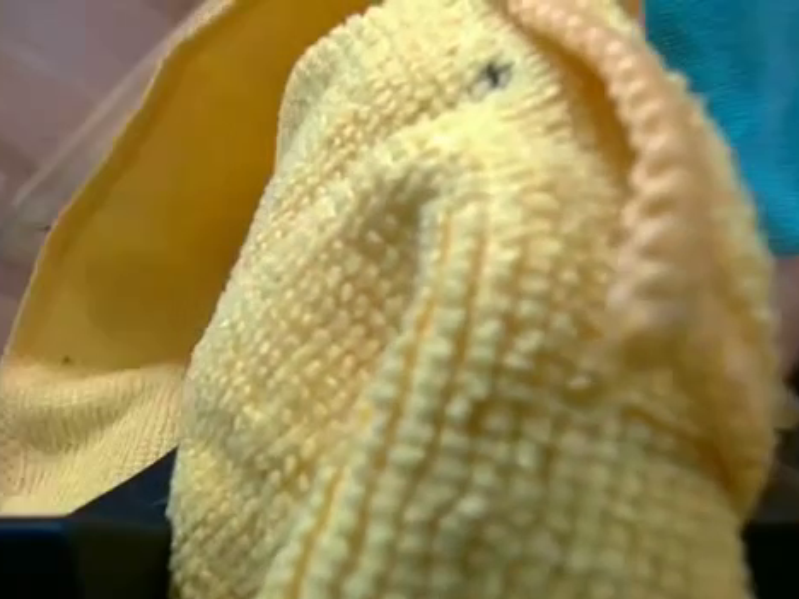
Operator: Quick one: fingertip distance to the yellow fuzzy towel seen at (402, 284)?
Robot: It measures 2.2 inches.
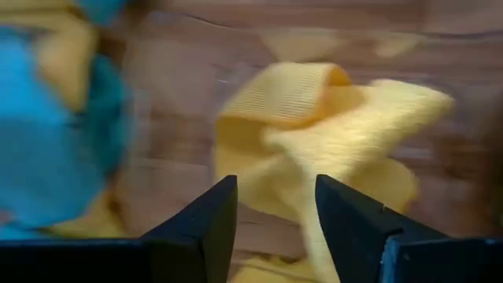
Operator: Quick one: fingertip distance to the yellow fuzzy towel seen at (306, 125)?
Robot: It measures 3.9 inches.
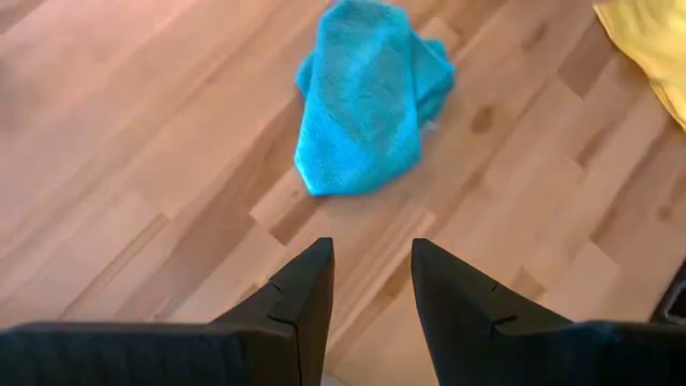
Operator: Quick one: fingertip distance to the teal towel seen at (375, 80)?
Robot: It measures 9.5 inches.
